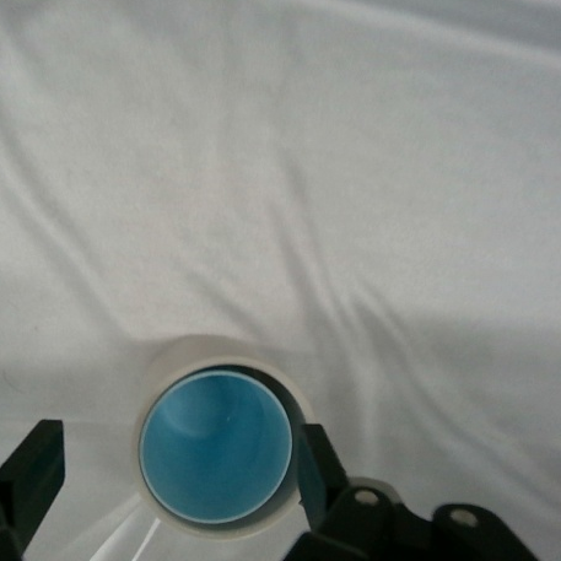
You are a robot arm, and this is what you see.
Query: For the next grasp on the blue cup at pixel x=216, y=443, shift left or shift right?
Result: right
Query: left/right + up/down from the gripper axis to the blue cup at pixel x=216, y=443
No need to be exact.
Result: 0.01 meters to the right and 0.06 meters down
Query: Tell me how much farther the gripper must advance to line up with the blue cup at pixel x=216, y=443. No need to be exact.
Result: 0.13 meters
